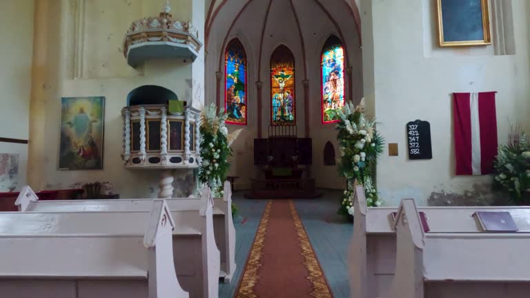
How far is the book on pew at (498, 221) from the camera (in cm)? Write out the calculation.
Opposite edges: (472, 215), (518, 229)
Real size ≈ 39.5 cm
Size in pixels = √((518 - 472)² + (229 - 215)²) = 48 px
Focal length ≈ 310 px
Distance = focal length × real size / size in pixels = 310 × 39.5 / 48 = 255.1 cm
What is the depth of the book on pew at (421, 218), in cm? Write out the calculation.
Opposite edges: (390, 214), (430, 229)
Real size ≈ 33.9 cm
Size in pixels = √((430 - 390)² + (229 - 214)²) = 43 px
Distance = focal length × real size / size in pixels = 310 × 33.9 / 43 = 244.4 cm
